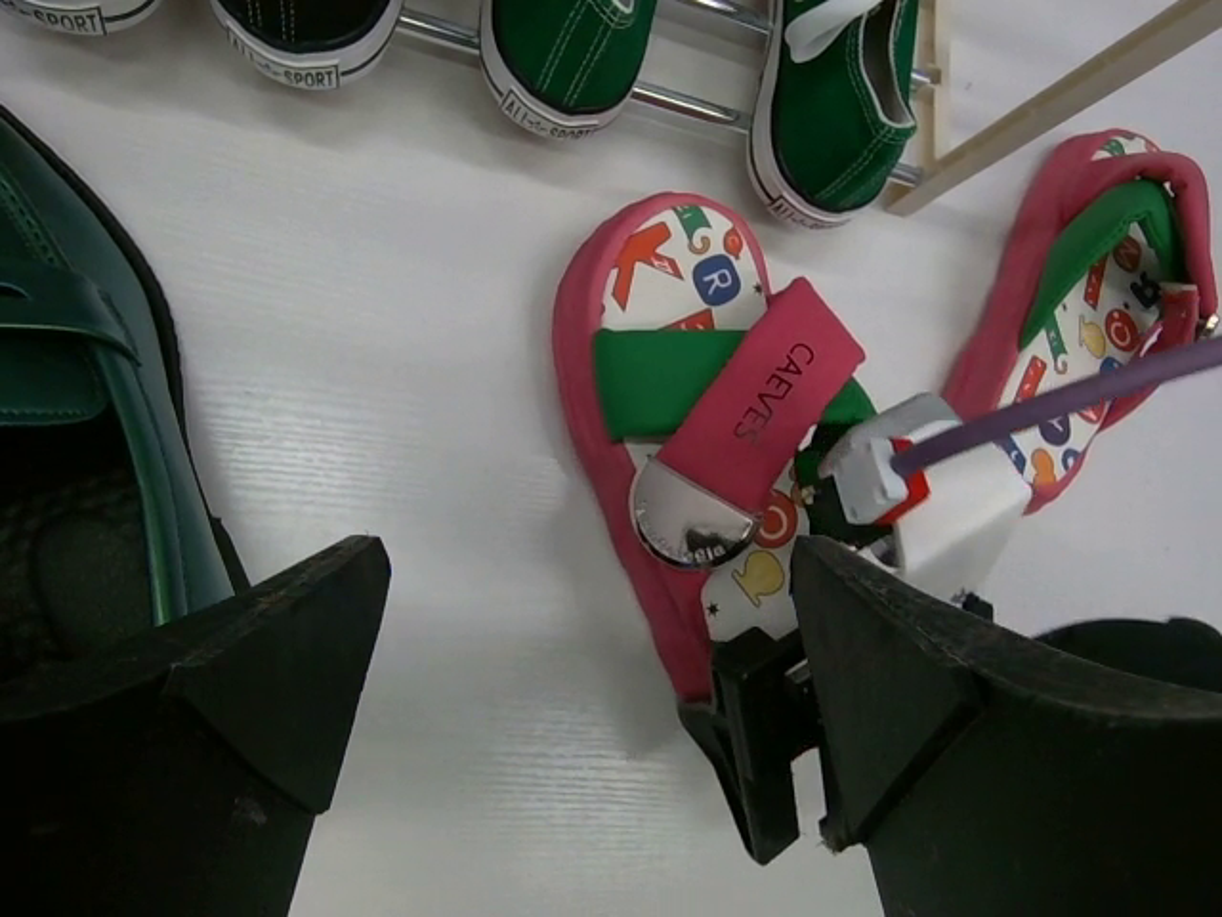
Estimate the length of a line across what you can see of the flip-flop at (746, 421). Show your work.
Actual span ≈ 11.2 cm
Opposite edges: (593, 482), (850, 380)
Span in pixels = √((850 − 593)² + (482 − 380)²) = 277 px
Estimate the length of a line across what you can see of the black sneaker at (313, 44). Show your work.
Actual span ≈ 5.4 cm
Opposite edges: (231, 44), (386, 44)
Span in pixels = 386 − 231 = 155 px
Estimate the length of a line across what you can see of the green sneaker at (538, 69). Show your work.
Actual span ≈ 6.2 cm
Opposite edges: (484, 69), (638, 69)
Span in pixels = 638 − 484 = 154 px
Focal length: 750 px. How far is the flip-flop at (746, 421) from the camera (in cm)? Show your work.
Depth = focal length × actual span / span in pixels = 750 × 11.2 / 277 = 30.3 cm
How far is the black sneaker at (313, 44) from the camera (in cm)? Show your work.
Depth = focal length × actual span / span in pixels = 750 × 5.4 / 155 = 26.1 cm
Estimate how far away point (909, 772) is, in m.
0.093
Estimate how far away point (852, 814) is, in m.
0.116
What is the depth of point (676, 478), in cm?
29.3
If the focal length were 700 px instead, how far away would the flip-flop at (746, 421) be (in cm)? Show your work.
Depth = focal length × actual span / span in pixels = 700 × 11.2 / 277 = 28.3 cm
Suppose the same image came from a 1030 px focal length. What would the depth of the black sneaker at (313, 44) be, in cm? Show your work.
Depth = focal length × actual span / span in pixels = 1030 × 5.4 / 155 = 35.9 cm
